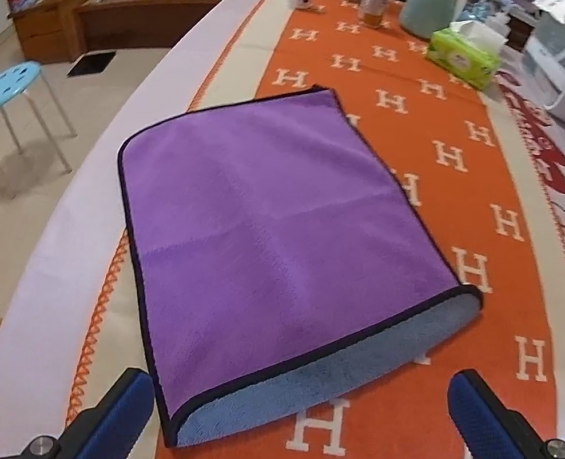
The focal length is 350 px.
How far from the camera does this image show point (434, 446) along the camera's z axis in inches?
8.95

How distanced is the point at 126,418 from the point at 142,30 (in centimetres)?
238.0

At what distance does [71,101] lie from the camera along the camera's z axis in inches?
63.88

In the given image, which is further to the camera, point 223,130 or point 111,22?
point 111,22

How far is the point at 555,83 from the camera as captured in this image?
54.1cm

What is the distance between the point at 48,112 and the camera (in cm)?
157.0

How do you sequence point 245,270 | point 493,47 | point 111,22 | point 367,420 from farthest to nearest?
point 111,22
point 493,47
point 245,270
point 367,420

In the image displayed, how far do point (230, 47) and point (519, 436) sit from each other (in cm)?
61.3

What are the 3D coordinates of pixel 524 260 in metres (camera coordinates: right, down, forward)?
(0.287, 0.028, 0.347)

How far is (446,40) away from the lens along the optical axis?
0.545 m

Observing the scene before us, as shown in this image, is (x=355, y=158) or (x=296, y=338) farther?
(x=355, y=158)

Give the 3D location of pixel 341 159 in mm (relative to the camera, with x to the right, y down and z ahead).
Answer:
(65, -80, 386)

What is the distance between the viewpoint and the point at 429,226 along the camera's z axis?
0.355m

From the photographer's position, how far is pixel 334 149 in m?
0.393

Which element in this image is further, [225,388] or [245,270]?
[245,270]

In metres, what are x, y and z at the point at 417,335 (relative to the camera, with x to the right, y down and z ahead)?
(0.111, 0.085, 0.265)

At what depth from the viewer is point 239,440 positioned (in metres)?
0.224

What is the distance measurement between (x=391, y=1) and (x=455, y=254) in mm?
835

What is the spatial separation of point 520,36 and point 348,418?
6.446 ft

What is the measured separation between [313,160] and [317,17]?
1.530ft

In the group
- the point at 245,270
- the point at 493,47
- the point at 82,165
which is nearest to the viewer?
the point at 245,270

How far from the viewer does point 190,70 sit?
1.585 ft

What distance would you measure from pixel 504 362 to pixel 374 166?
0.251 metres
